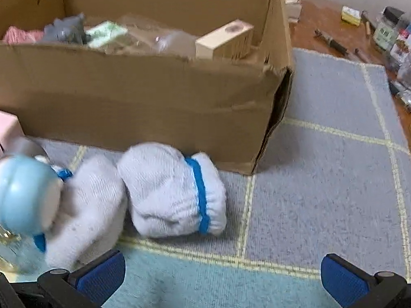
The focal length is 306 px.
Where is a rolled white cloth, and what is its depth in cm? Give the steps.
Location: (172, 190)
Edges: (128, 191), (224, 187)
Size in pixels = √((224 - 128)² + (191 - 187)²) = 96 px
Physical size ≈ 6.0 cm
Distance from the camera = focal length × physical size / size in pixels = 306 × 6.0 / 96 = 19.1 cm
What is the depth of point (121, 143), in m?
0.24
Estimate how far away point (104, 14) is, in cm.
34.5
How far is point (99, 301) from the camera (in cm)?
10.3
